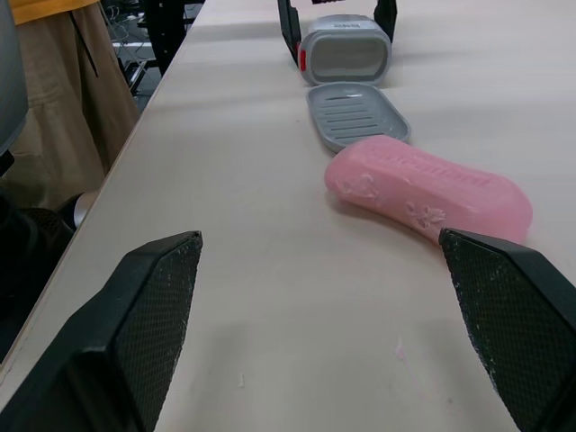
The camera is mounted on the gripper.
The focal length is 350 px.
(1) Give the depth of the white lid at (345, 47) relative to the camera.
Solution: 279 millimetres.
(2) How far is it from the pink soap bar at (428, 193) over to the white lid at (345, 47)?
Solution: 183 millimetres.
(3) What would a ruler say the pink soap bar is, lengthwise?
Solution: 88 millimetres.
